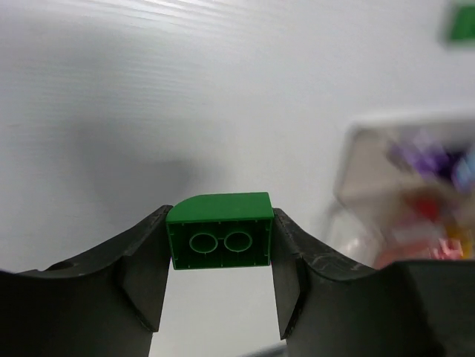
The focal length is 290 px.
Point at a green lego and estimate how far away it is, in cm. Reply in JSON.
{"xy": [219, 230], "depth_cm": 12.9}
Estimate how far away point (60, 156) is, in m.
0.173
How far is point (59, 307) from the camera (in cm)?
5.3
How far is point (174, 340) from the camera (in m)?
0.298
